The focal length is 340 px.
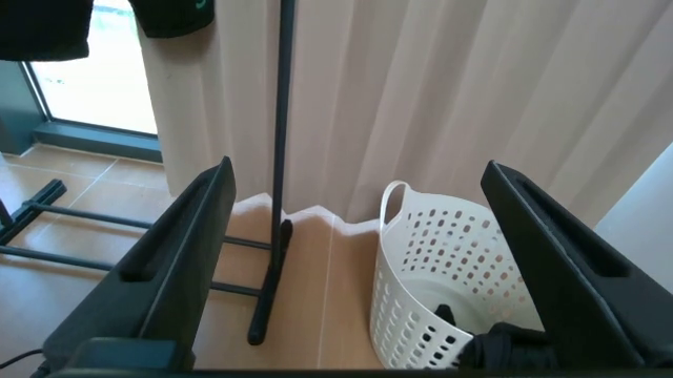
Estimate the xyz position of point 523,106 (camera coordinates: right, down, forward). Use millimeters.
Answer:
(475, -214, 859)

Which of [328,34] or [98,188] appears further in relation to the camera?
[98,188]

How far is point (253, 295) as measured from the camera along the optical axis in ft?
3.027

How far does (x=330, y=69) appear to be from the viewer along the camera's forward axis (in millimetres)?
869

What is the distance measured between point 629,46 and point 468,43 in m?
0.350

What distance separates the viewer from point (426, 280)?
3.295 feet

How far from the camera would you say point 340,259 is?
1.085 m

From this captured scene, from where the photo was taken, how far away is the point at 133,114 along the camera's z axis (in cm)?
127.9

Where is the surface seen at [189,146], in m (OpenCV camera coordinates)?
(-0.450, -0.137, 1.046)

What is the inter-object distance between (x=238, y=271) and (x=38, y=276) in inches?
19.99

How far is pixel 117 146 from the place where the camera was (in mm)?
1264

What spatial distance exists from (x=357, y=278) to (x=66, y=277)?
793 mm

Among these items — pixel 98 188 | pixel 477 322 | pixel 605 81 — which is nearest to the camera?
pixel 605 81

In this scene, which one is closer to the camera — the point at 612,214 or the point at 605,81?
the point at 605,81

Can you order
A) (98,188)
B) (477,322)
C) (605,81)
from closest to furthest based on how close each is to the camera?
(605,81), (477,322), (98,188)

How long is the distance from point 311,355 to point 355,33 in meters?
0.804

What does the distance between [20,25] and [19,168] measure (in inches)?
36.43

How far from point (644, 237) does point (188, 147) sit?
1.334 meters

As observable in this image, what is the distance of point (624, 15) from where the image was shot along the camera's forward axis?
71.7cm

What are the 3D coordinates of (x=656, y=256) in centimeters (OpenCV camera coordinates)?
(84.6, 17.3, 89.3)

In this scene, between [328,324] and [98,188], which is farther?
[98,188]

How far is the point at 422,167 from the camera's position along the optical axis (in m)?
0.993

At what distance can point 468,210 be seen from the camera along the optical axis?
866 mm
